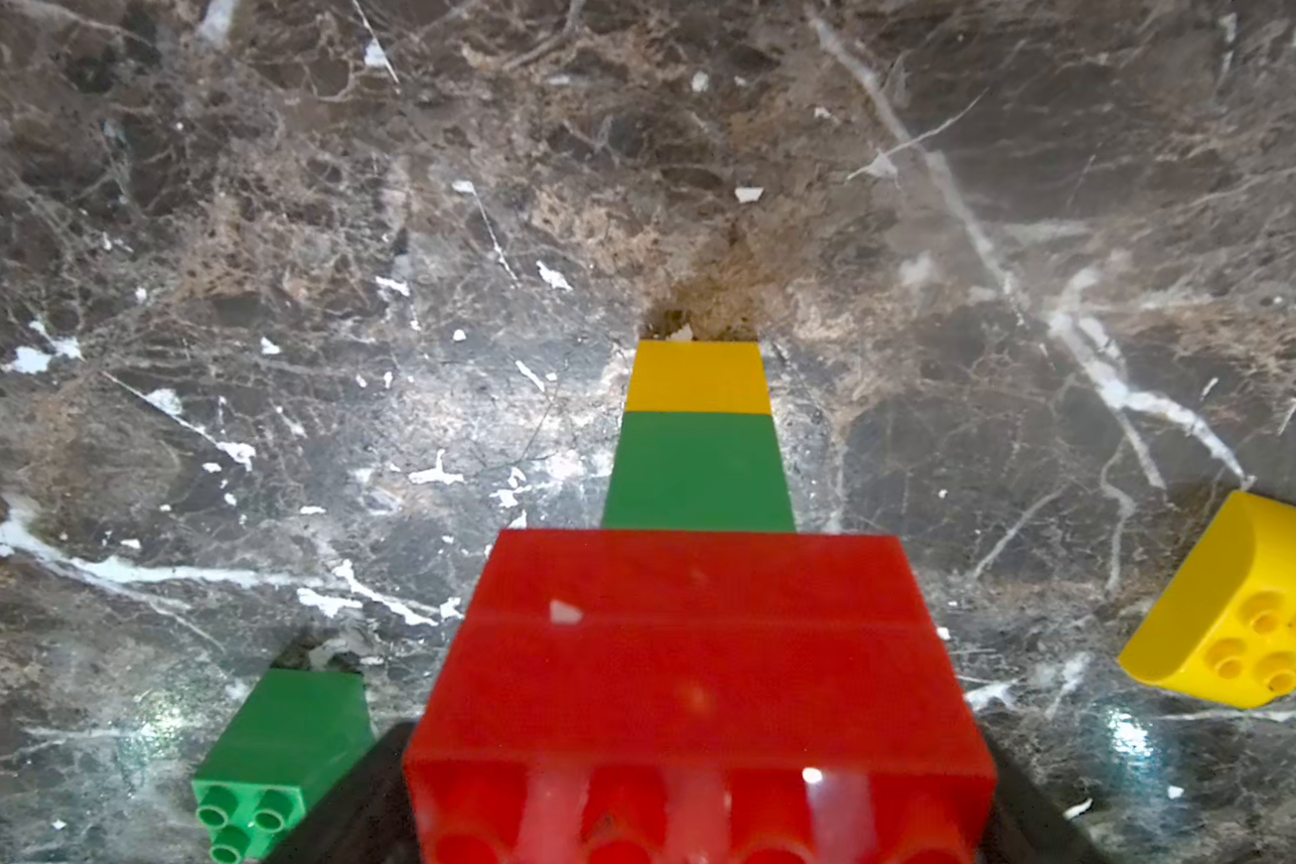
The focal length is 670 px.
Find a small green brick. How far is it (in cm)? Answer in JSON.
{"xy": [696, 463], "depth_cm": 12.7}
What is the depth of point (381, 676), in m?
0.225
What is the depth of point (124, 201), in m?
0.165
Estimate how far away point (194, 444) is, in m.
0.191
